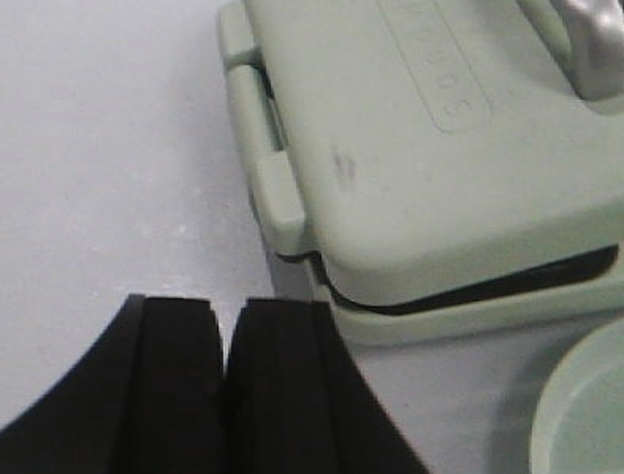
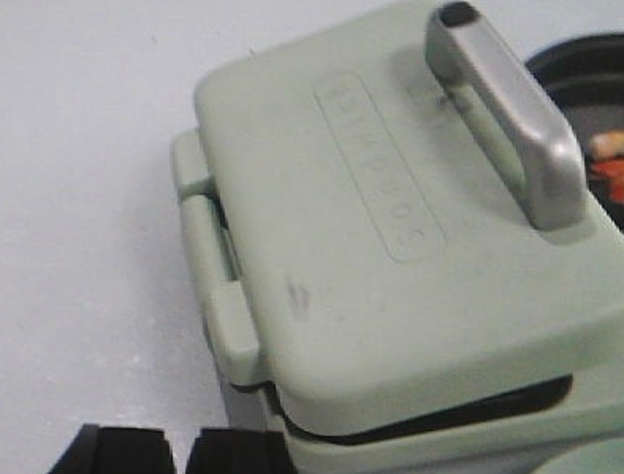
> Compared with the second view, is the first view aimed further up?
No
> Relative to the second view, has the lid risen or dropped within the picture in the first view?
Risen
